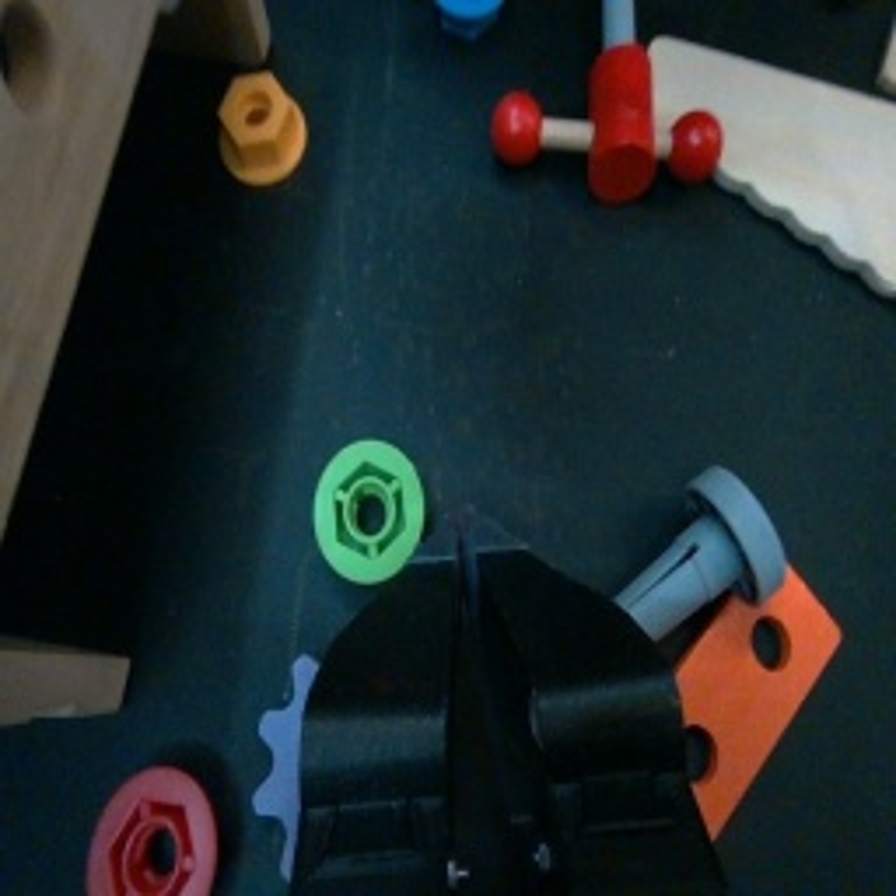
Operator: Give me the width of the orange nut near 274,145, please. In cm, please. No need to be exact.
Robot: 3 cm
Operator: Quick one: depth of the small bright green plastic nut near 369,502? In cm, please. No need to be exact.
Robot: 18 cm
